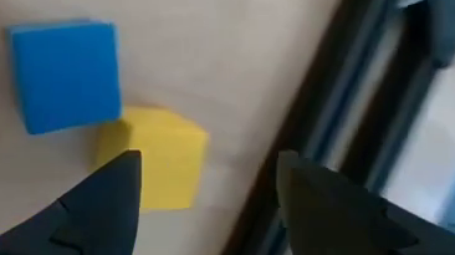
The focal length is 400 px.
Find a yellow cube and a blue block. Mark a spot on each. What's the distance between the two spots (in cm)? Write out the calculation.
Yellow cube: at (151, 129), depth ≈ 13.3 cm
Blue block: at (65, 69), depth ≈ 11.8 cm
Gap in the image plane ≈ 3.1 cm
Depth gap = 13.3 − 11.8 = 1.5 cm
Total distance = √(gap in the image plane² + depth gap²) = √(3.1² + 1.5²) = 3.4 cm
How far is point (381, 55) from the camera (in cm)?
21.0
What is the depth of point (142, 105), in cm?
16.4
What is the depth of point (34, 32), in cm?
11.2
